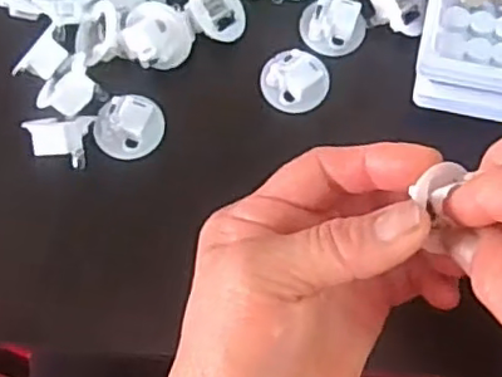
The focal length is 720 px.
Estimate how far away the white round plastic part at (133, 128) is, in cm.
34.4
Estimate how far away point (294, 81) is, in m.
0.343
